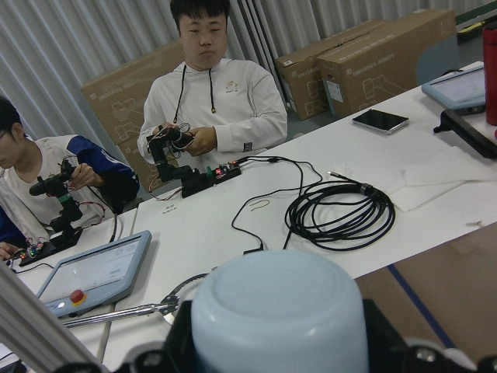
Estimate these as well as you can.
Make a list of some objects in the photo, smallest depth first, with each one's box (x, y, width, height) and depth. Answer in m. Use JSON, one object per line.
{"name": "cardboard box", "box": [356, 223, 141, 140], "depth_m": 0.469}
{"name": "coiled black cable", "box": [285, 173, 110, 78], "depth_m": 0.731}
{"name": "white paper sheet", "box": [389, 147, 108, 65], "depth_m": 0.762}
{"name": "black plastic stand", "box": [433, 110, 64, 49], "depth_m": 0.855}
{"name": "smartphone", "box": [353, 109, 56, 25], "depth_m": 1.008}
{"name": "cardboard box", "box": [317, 9, 142, 108], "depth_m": 2.494}
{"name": "cardboard box", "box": [82, 41, 102, 148], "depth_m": 2.674}
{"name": "cardboard box", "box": [276, 19, 112, 101], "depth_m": 2.856}

